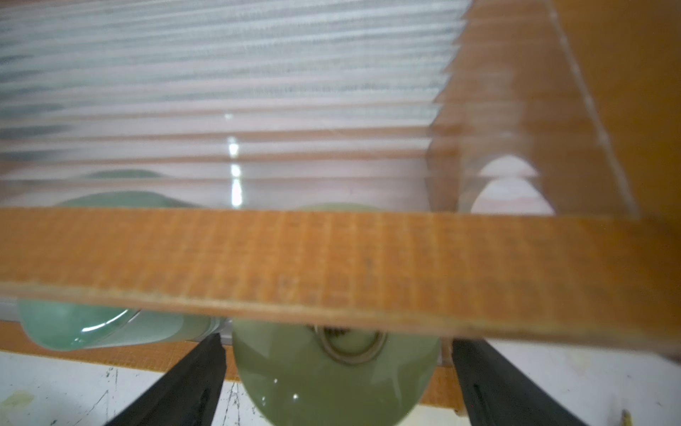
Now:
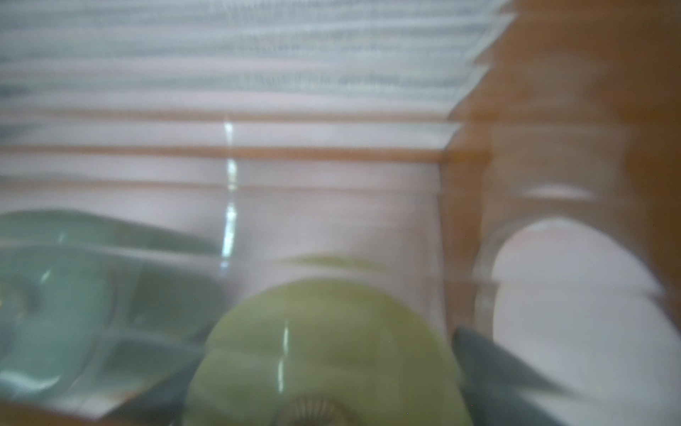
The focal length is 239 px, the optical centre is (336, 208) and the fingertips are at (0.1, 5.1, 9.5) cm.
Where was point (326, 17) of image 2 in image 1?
[327, 49]
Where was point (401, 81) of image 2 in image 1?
[391, 89]
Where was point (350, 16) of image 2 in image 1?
[346, 48]
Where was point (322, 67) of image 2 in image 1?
[324, 80]
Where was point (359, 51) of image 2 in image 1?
[355, 69]
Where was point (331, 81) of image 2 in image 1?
[332, 89]
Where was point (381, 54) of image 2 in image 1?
[374, 69]
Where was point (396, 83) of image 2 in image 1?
[388, 89]
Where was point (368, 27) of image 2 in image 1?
[362, 55]
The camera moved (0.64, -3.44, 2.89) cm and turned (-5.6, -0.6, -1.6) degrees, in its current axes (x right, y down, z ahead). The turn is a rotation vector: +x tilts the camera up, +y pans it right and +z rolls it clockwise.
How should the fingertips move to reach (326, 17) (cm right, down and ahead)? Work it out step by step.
Same point in image 1: (327, 49)
Lens distortion: small, but non-square pixels can throw off triangulation
Estimated depth ≈ 20.9 cm
Right of the camera ≈ -0.9 cm
Down from the camera ≈ -15.6 cm
Offset = (right, down, depth) - fingertips = (-0.9, -15.6, 20.9) - (0.1, 5.1, 9.5) = (-1.0, -20.7, 11.4) cm
Would closing now pinch that exact spot? no
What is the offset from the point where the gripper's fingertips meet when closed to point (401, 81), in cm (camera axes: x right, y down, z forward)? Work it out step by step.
Same point in image 1: (391, 89)
Lens distortion: small, but non-square pixels can throw off triangulation
Estimated depth ≈ 22.1 cm
Right of the camera ≈ 6.0 cm
Down from the camera ≈ -10.9 cm
Offset = (right, down, depth) - fingertips = (6.0, -10.9, 22.1) - (0.1, 5.1, 9.5) = (5.9, -16.0, 12.6) cm
Would closing now pinch that exact spot? no
